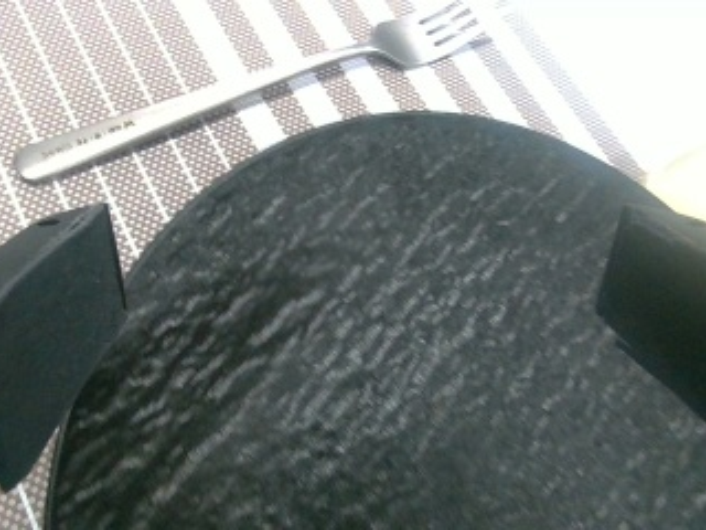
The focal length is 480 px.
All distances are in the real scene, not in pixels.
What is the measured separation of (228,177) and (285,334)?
1.82 inches

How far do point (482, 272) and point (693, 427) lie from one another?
3.01 inches

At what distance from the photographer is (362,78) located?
0.182 meters

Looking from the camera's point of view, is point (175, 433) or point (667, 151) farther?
point (667, 151)

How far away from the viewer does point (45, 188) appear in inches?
5.63

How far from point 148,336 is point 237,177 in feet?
0.159

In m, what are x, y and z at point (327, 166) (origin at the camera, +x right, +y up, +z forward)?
(-0.008, 0.029, 0.143)

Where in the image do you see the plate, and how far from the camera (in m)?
[382, 341], 0.139 m

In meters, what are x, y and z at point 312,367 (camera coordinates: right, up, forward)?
(-0.011, -0.028, 0.131)

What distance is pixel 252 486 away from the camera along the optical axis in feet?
0.387

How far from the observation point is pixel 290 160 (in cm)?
13.9

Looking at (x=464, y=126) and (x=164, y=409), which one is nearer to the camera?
(x=164, y=409)

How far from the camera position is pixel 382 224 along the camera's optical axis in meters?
0.147

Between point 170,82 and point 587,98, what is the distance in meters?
0.163

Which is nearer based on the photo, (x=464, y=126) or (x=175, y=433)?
(x=175, y=433)

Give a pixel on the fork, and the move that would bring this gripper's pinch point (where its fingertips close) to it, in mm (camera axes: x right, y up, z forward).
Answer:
(228, 93), offset (-43, 55, 58)

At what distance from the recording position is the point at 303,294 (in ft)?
0.445

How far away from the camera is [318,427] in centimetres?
12.7

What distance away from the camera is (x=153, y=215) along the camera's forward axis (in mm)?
148
